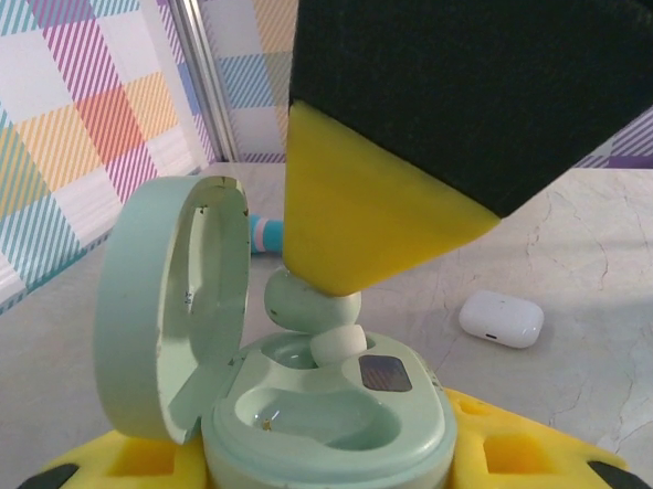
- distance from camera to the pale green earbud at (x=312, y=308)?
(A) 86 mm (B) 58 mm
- A
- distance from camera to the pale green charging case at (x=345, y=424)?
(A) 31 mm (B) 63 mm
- B
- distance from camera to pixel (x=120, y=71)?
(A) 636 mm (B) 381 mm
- A
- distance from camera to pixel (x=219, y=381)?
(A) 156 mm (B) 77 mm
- B
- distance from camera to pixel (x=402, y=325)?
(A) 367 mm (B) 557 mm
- A
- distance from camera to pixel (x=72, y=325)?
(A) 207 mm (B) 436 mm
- B
